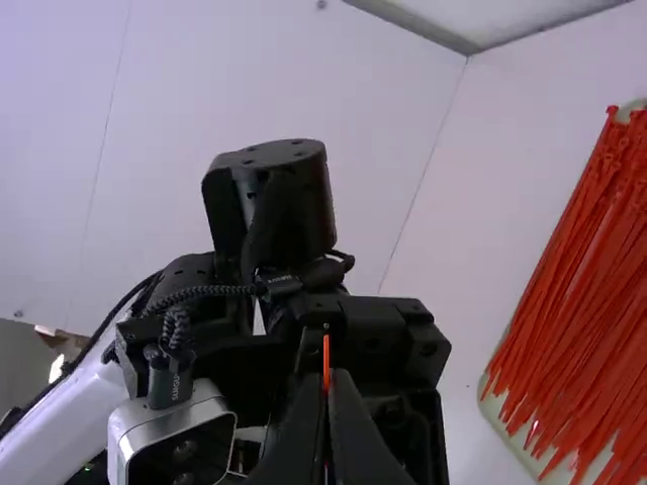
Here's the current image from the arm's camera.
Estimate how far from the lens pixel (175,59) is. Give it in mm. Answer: approximately 682 millimetres
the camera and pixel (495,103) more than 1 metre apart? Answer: no
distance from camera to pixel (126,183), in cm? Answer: approximately 72.5 centimetres
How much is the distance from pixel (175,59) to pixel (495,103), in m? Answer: approximately 0.547 metres
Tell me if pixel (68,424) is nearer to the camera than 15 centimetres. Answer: no
